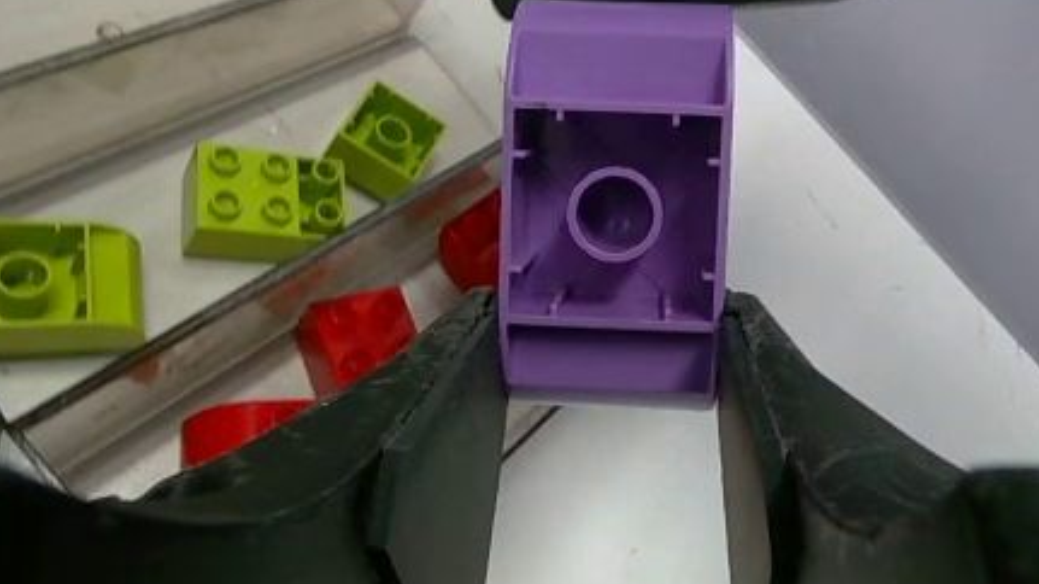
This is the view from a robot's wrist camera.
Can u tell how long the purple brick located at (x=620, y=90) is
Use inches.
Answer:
2.3 inches
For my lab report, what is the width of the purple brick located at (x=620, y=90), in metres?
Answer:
0.032 metres
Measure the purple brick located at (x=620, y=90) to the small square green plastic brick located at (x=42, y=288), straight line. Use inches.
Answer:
7.9 inches
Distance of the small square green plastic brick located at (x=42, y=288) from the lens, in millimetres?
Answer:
251 millimetres
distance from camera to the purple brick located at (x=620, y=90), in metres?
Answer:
0.134 metres
